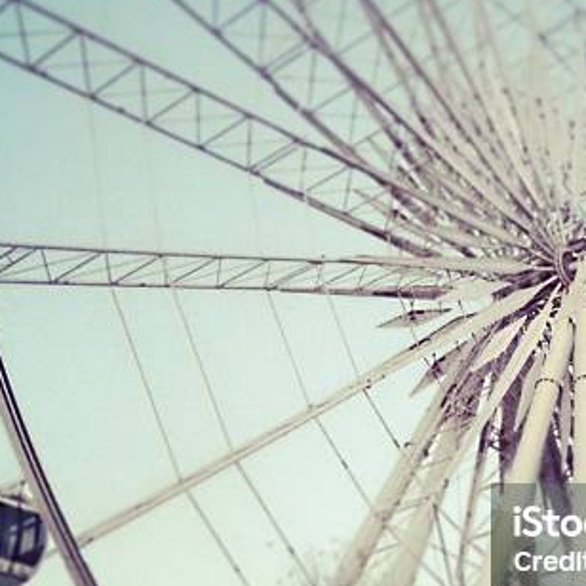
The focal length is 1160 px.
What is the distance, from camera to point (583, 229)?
19.8 meters

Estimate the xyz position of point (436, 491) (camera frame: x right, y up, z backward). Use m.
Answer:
(2.15, -2.97, -17.06)

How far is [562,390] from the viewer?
18728mm

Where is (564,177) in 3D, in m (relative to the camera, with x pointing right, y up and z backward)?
(4.79, 2.04, -20.20)

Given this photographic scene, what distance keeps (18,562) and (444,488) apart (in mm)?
6192

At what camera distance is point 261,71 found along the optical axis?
1889 cm

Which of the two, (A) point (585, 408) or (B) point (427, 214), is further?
(B) point (427, 214)

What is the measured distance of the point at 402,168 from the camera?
2037cm

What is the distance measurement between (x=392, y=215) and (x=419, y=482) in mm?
5122

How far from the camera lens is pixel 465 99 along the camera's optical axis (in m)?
19.9

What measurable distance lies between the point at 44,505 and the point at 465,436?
6.52 meters

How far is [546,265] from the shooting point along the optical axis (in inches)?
767

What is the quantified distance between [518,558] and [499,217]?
622 cm

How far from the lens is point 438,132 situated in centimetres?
1979

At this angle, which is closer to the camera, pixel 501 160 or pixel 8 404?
pixel 8 404

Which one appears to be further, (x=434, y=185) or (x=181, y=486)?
(x=434, y=185)

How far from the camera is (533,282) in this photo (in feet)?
64.3

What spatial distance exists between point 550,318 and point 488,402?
8.35ft

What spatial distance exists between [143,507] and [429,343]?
559 cm

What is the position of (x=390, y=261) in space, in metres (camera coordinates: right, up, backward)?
(1.61, 0.51, -18.85)

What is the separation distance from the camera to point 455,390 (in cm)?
1881
